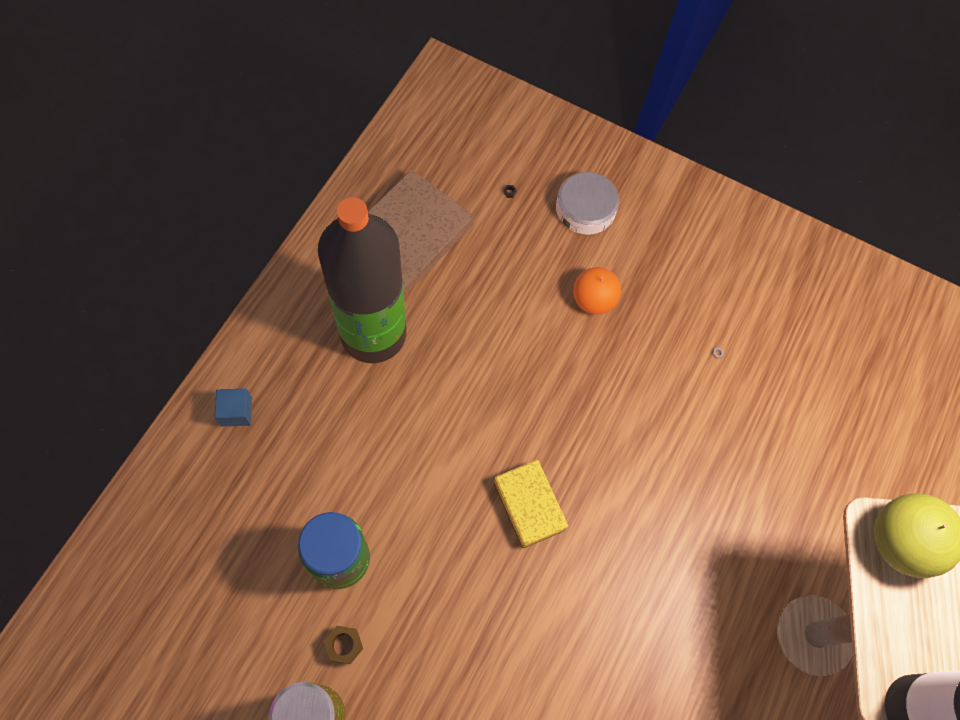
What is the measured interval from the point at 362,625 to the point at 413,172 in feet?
1.989

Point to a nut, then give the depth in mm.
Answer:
(331,642), 1022 mm

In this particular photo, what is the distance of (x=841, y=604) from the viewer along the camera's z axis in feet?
3.550

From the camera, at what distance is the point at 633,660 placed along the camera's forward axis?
104.8cm

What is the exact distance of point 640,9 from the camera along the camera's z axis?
102.99 inches

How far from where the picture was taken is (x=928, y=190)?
2431 millimetres

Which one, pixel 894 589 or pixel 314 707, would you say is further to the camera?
pixel 314 707

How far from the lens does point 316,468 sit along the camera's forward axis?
1.115 metres

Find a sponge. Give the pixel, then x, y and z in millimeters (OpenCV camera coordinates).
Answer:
(530, 504), at (61, 174, 1082)

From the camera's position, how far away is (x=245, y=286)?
2.240 meters

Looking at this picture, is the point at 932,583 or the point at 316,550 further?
the point at 316,550

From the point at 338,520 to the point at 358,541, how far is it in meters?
0.032

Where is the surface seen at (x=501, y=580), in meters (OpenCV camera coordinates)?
(0.026, 0.264, 1.075)

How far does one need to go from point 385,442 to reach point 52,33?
200.8 cm

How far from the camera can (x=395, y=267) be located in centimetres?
97.1

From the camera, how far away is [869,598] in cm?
83.1

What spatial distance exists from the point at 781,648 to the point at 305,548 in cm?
56.8

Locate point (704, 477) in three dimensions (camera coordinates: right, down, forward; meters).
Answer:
(0.284, 0.148, 1.132)

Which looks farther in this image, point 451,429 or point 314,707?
point 451,429
